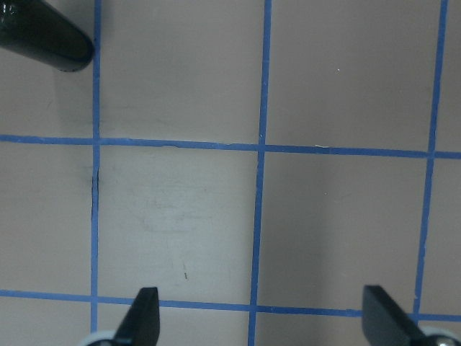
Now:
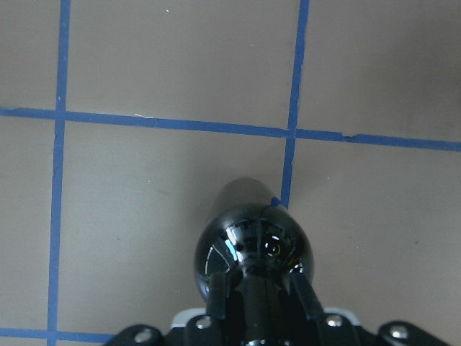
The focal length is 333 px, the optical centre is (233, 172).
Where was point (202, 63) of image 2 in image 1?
[364, 106]
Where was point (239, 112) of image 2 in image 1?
[392, 141]
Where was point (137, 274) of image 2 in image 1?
[315, 262]
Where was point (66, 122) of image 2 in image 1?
[265, 152]
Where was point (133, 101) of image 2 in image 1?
[314, 136]
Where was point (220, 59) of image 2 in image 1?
[377, 103]
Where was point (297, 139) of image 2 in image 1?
[435, 159]
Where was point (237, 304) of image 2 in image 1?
moved
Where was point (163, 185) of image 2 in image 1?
[335, 196]
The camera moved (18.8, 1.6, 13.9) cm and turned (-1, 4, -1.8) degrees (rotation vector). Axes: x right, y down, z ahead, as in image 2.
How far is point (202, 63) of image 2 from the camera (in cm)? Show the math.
Same point in image 1: (364, 106)
Lens distortion: small
With the camera's turn undone = (364, 106) rotated by (1, -4, 1.8) degrees = (340, 105)
Disparity in x = 340 − 202 = 138 px
Pixels from centre = 340 − 233 = 107 px
Depth = (focal length × move right − pixels from centre × move ahead) ÷ disparity = (333 × 18.8 − 107 × 13.9) ÷ 138 = (6260.4 − 1487.3) ÷ 138 = 4773.1 ÷ 138 = 34.6 cm
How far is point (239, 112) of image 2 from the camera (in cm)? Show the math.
Same point in image 1: (392, 141)
Lens distortion: small
With the camera's turn undone = (392, 141) rotated by (1, -4, 1.8) degrees = (366, 141)
Disparity in x = 366 − 239 = 127 px
Pixels from centre = 366 − 233 = 133 px
Depth = (focal length × move right − pixels from centre × move ahead) ÷ disparity = (333 × 18.8 − 133 × 13.9) ÷ 127 = (6260.4 − 1848.7) ÷ 127 = 4411.7 ÷ 127 = 34.7 cm
